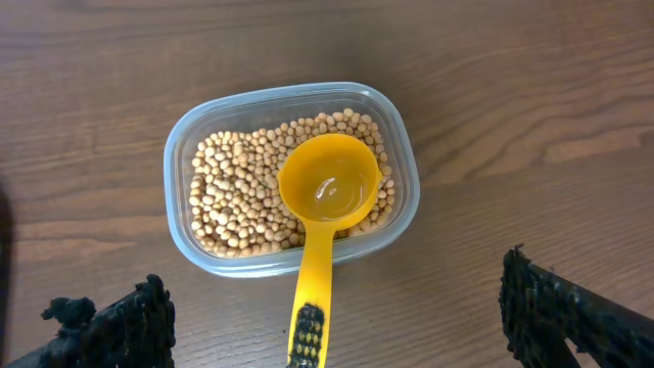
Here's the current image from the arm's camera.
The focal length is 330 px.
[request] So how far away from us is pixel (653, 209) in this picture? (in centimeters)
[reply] 30.5
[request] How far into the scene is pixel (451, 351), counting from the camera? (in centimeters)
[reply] 25.9
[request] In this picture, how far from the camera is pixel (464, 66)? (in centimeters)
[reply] 33.2
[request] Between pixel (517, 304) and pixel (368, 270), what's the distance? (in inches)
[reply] 7.7
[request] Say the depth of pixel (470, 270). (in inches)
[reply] 10.9
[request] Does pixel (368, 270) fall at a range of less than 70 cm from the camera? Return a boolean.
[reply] true
